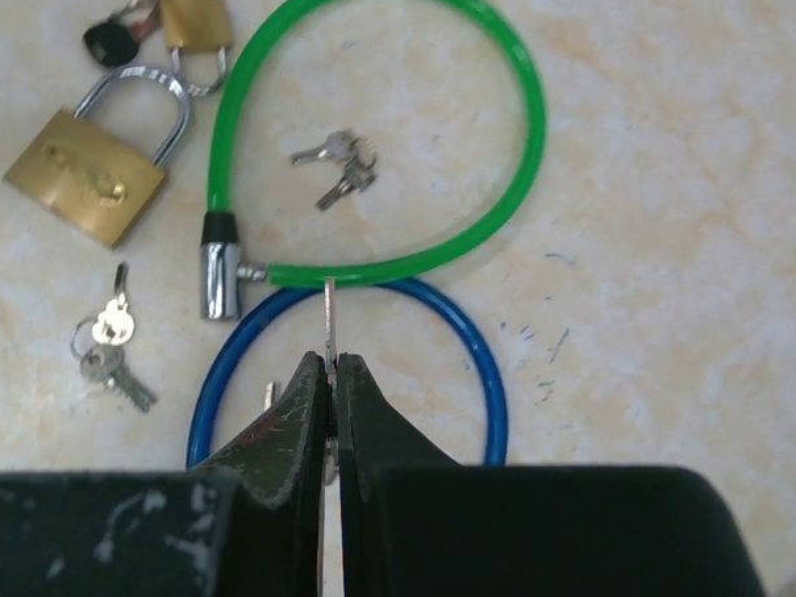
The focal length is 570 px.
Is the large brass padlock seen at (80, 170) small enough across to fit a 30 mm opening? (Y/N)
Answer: N
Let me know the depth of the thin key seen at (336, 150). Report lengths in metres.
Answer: 0.338 m
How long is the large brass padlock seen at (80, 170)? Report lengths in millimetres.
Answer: 100 mm
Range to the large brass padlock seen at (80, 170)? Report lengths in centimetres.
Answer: 29.6 cm
